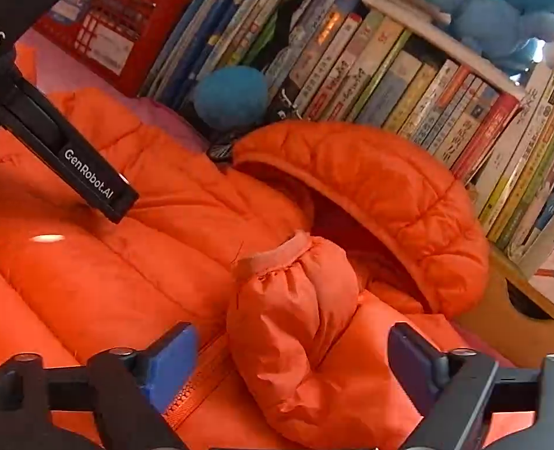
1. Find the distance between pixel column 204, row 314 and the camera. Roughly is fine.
Around 0.19 m.
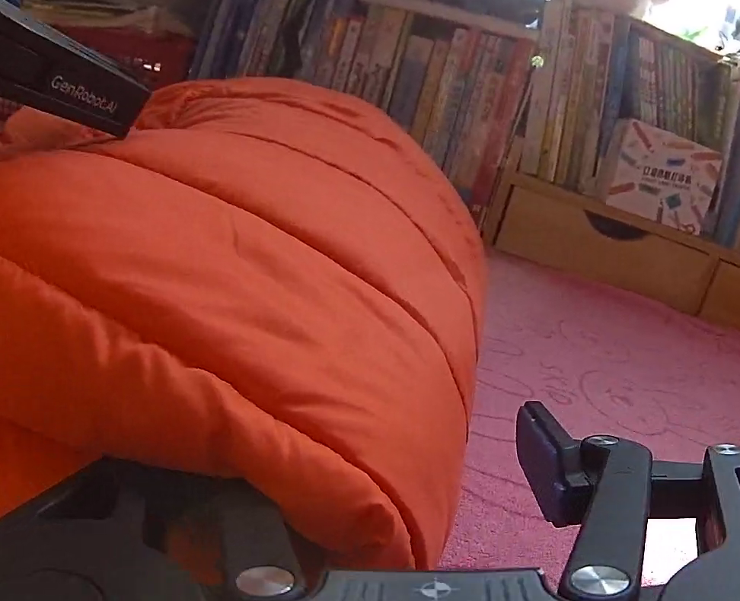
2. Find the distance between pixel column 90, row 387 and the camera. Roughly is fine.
Around 0.09 m.
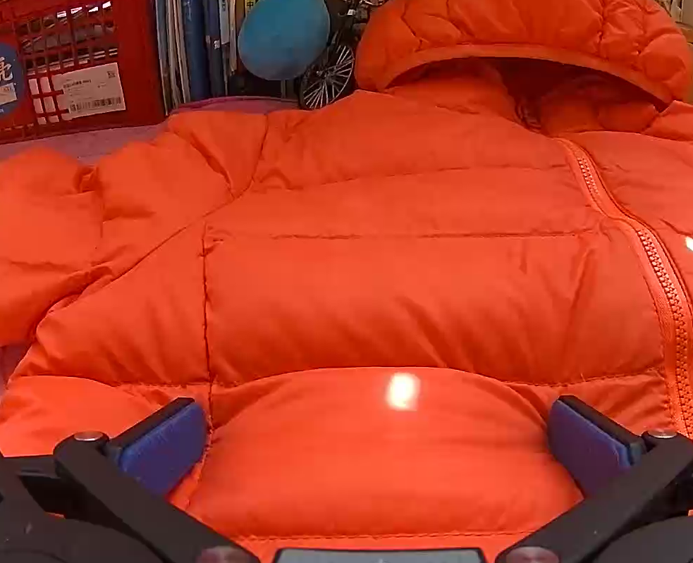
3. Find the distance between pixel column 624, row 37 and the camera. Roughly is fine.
Around 0.26 m.
